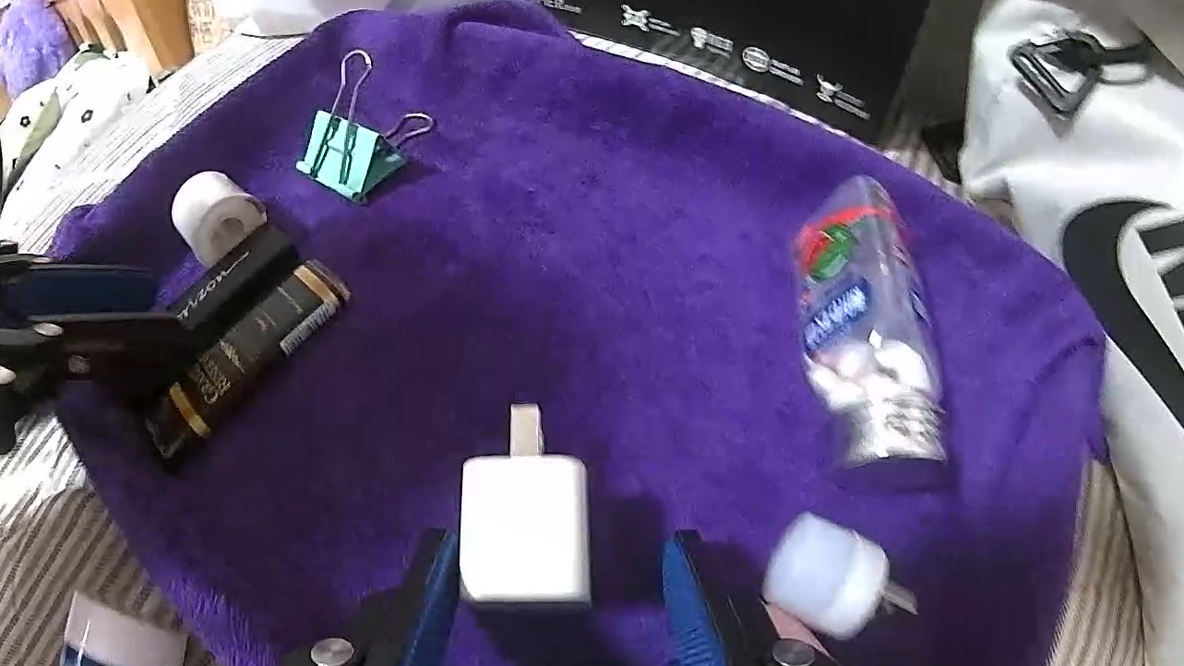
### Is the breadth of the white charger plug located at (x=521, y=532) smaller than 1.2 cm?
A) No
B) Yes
A)

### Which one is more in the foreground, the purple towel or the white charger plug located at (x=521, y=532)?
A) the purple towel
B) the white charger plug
B)

